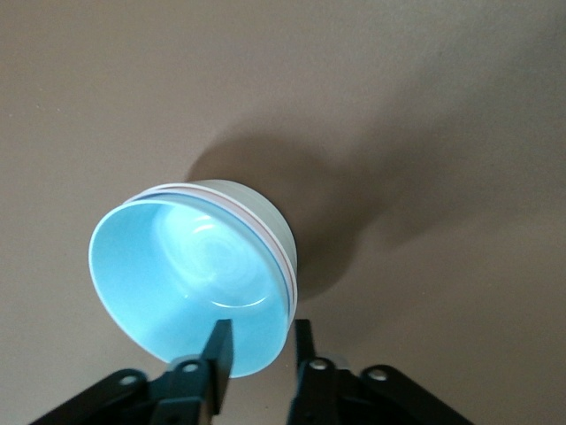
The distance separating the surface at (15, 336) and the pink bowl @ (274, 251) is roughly 32.9 cm.
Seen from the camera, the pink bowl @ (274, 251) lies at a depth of 15.4 cm.
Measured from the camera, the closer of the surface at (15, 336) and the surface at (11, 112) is the surface at (11, 112).
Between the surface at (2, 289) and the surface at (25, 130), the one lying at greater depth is the surface at (2, 289).
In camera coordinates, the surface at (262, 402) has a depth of 26.9 cm.
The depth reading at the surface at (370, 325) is 22.4 cm.
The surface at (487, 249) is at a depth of 18.7 cm.
